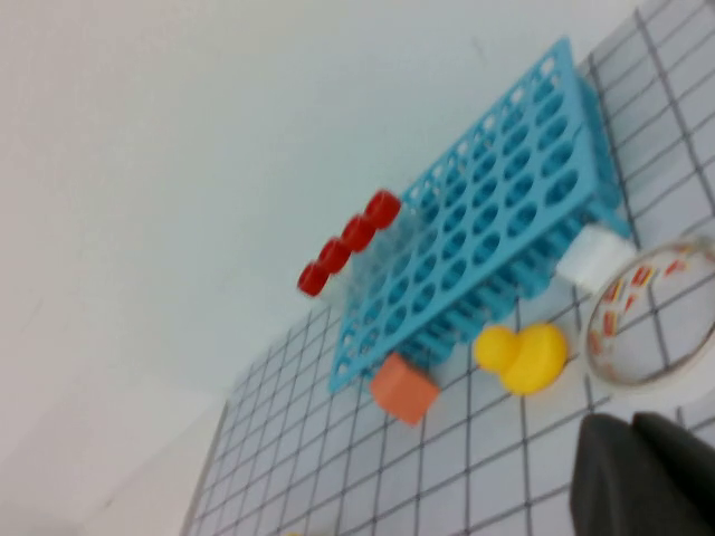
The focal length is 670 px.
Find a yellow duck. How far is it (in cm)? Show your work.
Pixel: (527, 357)
Edge pixels: (478, 362), (566, 357)
Size in the image = √((566 - 478)² + (362 - 357)²) = 88 px
True size ≈ 5.2 cm
Distance from the camera = focal length · true size / size in the image = 670 · 5.2 / 88 = 39.6 cm
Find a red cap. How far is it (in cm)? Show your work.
Pixel: (383, 207)
Edge pixels: (372, 223), (393, 194)
Size in the image = √((393 - 372)² + (223 - 194)²) = 36 px
True size ≈ 2.9 cm
Distance from the camera = focal length · true size / size in the image = 670 · 2.9 / 36 = 54.0 cm
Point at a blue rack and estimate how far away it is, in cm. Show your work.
Pixel: (503, 203)
Edge pixels: (333, 391), (603, 128)
Size in the image = √((603 - 333)² + (391 - 128)²) = 377 px
True size ≈ 28.8 cm
Distance from the camera = focal length · true size / size in the image = 670 · 28.8 / 377 = 51.2 cm
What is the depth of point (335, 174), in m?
0.70
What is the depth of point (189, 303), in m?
0.85
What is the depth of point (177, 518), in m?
0.81
